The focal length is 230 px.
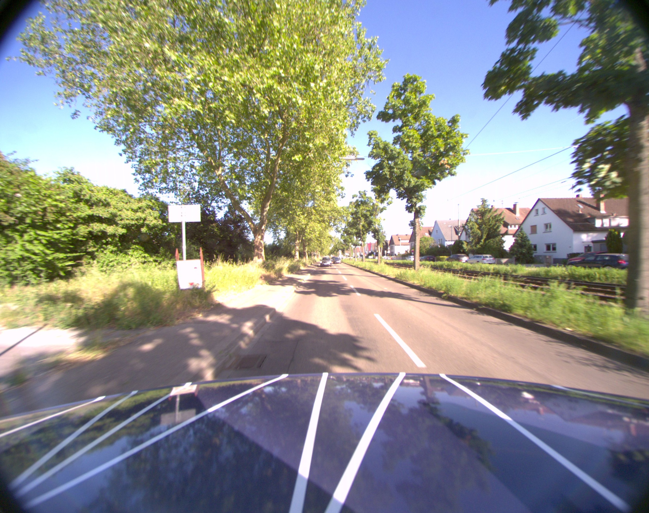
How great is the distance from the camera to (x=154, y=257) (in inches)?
525

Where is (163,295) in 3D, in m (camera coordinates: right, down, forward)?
(-4.24, 0.96, 5.95)

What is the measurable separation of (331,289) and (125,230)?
10576 millimetres

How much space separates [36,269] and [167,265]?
20.5 feet

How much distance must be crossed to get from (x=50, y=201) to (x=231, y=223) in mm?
14211

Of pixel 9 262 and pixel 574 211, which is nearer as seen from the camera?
pixel 9 262

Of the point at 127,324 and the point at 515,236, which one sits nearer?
the point at 127,324

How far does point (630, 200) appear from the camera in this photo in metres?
4.08

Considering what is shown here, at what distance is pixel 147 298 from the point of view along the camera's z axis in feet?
18.9

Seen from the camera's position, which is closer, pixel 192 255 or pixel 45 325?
pixel 45 325

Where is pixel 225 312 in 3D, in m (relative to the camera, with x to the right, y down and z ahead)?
(-2.89, 1.54, 6.56)

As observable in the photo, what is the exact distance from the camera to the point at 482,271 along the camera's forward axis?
64.6 feet

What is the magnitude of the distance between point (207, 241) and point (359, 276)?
1241 cm

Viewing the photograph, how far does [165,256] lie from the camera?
13.7 meters

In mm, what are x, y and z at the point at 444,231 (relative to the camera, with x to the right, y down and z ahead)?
(31296, -7343, 60261)

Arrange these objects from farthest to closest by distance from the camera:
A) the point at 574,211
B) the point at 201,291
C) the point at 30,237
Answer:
the point at 574,211
the point at 30,237
the point at 201,291

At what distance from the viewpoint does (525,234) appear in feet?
102

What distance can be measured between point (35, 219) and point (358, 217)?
105 feet

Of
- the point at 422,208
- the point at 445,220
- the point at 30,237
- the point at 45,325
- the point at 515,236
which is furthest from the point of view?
the point at 445,220

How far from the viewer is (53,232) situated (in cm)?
799

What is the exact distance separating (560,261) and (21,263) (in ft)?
153

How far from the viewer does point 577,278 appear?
1215 cm

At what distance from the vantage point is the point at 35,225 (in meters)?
7.05
